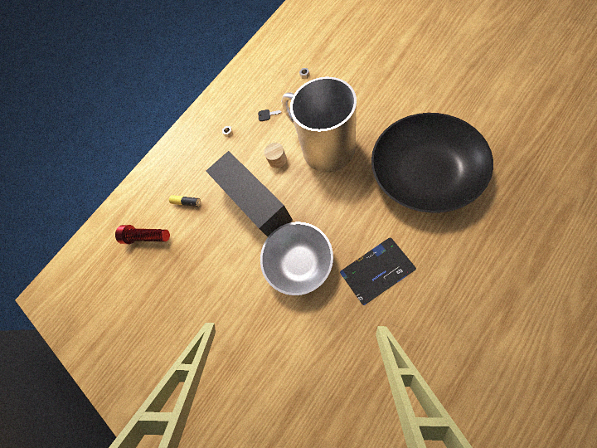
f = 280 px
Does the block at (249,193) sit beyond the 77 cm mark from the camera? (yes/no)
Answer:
No.
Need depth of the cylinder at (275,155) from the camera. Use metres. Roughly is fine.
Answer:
0.43
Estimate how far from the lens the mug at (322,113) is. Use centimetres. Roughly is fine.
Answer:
42
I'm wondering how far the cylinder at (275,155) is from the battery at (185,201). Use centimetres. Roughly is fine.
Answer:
16
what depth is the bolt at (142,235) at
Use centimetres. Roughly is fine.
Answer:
43
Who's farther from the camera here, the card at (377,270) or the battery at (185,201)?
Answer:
battery
